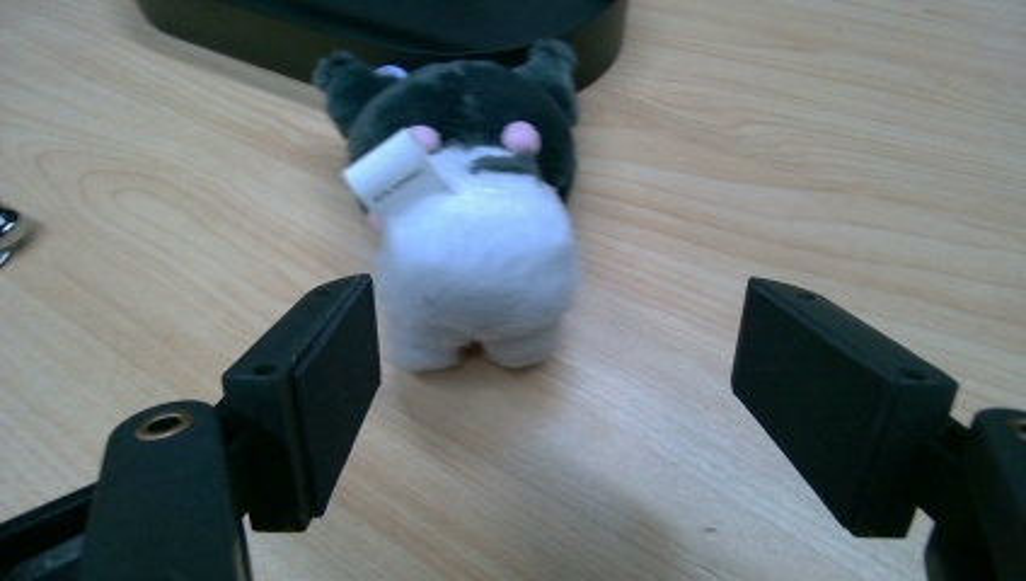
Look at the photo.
Jaw opening for the small paper tag in inches? Answer: approximately 0.7in
What's the distance to the small paper tag from the camera position in inches? Answer: approximately 4.5in
Camera-to-plush toy range in inches? Answer: approximately 4.6in
